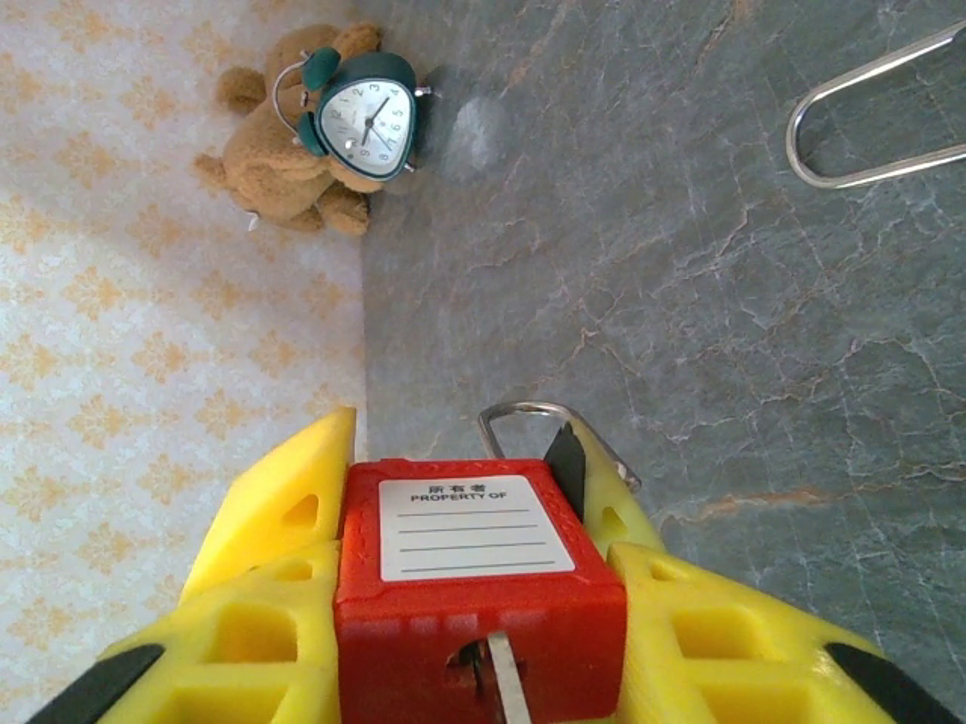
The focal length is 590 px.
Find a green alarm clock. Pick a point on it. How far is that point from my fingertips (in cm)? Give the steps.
Where the fingertips would meet: at (491, 578), depth ≈ 9.3 cm
Green alarm clock: at (359, 124), depth ≈ 46.4 cm
Forward = object depth - fingertip depth = 46.4 - 9.3 = 37.1 cm
Right of the fingertips ≈ -10.2 cm
Down from the fingertips ≈ -21.9 cm
Distance = sqrt(forward^2 + right^2 + down^2) = sqrt(37.1^2 + (-10.2)^2 + (-21.9)^2) = 44.3 cm
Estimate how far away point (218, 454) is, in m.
0.695
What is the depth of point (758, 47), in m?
0.194
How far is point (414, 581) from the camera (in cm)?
7.0
